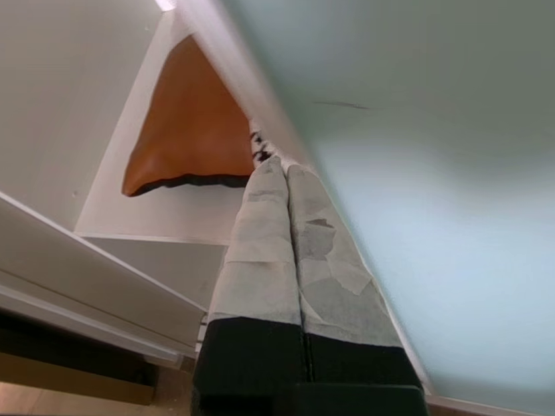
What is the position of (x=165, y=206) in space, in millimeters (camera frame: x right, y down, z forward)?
(-157, -1, 593)

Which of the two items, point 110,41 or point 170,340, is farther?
point 170,340

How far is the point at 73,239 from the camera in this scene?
667mm

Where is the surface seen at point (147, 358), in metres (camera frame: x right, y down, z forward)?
(-0.319, 0.370, 1.037)

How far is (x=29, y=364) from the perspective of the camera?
2.430ft

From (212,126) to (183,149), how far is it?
49 millimetres

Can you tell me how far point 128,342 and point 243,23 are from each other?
0.865 meters

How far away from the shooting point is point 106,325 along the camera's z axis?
740 mm

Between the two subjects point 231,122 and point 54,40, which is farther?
point 54,40

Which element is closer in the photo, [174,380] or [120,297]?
[120,297]

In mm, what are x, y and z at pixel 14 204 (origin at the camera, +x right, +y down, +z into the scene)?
(-364, -5, 566)

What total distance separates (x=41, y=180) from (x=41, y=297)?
6.94 inches

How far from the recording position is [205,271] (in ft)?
3.234

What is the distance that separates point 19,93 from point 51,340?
21.48 inches

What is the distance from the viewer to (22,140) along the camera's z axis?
561mm

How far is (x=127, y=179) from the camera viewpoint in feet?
1.781

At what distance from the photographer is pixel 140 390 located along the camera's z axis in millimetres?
1019

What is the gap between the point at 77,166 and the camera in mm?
648

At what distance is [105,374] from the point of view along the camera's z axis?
3.234 ft

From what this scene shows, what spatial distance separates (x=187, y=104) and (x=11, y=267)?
13.50 inches

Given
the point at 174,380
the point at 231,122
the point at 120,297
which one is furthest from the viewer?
the point at 174,380

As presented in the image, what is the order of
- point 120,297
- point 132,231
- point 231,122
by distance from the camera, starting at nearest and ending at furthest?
point 231,122 < point 132,231 < point 120,297

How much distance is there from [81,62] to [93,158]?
152mm
